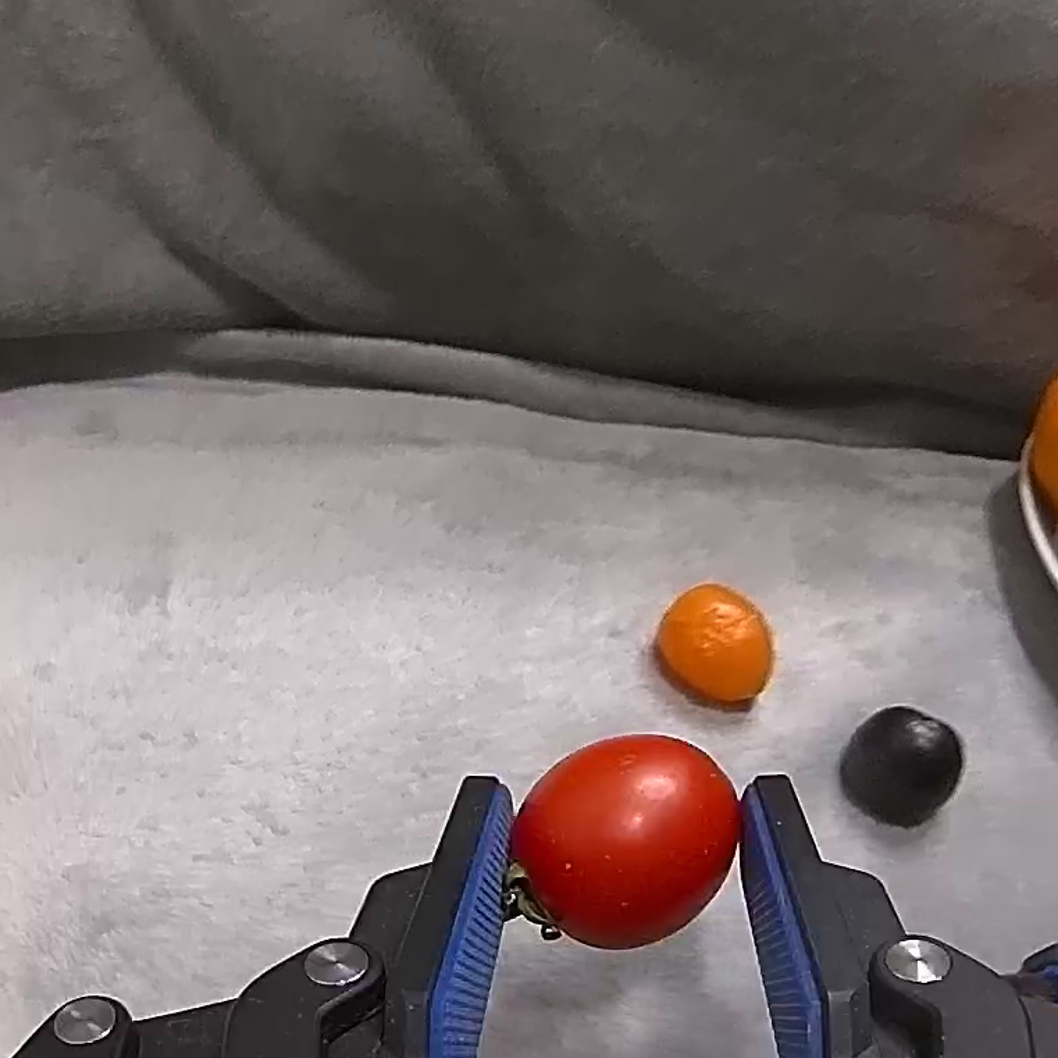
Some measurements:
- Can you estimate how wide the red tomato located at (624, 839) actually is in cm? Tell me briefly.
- About 3 cm across.
